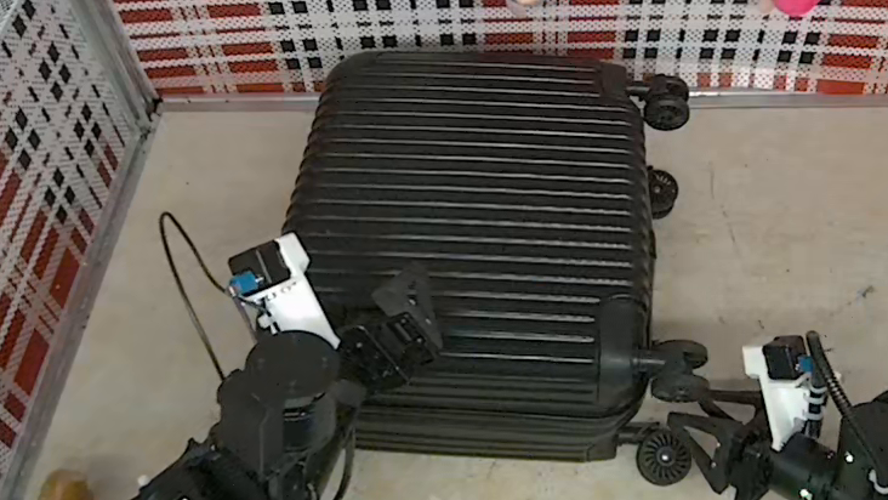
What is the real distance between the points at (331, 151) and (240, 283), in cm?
31.3
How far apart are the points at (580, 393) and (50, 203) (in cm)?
70.0
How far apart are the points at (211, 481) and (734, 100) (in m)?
0.95
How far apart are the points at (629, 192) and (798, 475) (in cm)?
29.6
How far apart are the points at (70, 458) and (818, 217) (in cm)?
88.6
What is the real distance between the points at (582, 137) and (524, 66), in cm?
13.9
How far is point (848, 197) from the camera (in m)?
1.12
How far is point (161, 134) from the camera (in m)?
1.22
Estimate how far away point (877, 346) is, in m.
1.00
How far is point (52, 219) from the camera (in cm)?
106.3
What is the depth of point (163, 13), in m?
1.16
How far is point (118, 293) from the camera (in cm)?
105.3
